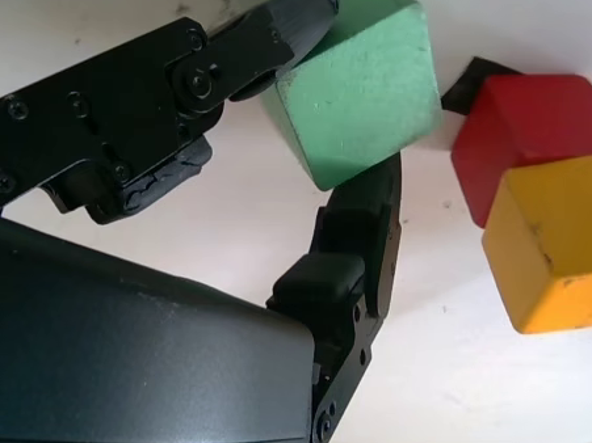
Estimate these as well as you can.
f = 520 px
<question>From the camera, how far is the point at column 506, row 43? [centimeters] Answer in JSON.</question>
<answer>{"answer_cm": 20.8}</answer>
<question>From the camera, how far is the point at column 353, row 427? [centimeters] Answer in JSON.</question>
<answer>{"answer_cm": 67.6}</answer>
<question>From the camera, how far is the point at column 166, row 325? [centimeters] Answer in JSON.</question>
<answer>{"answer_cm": 6.8}</answer>
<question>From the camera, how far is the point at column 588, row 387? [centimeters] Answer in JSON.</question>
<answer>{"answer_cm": 60.4}</answer>
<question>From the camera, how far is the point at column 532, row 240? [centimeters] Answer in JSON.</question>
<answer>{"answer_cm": 18.0}</answer>
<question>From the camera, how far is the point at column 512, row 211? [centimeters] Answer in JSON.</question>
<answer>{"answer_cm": 19.2}</answer>
